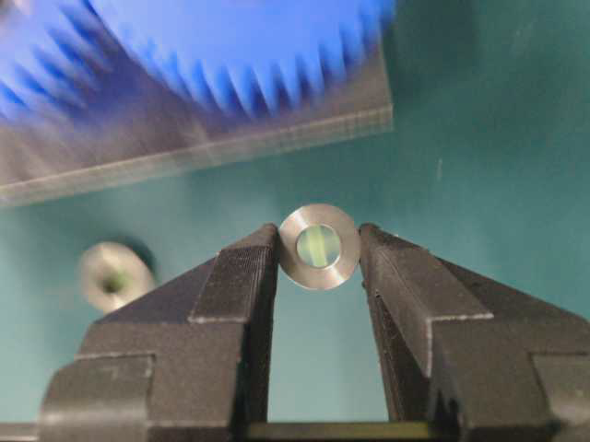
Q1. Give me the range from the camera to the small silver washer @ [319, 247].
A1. 21.4 cm

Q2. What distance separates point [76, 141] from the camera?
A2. 18.8 cm

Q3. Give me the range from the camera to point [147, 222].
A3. 21.6 cm

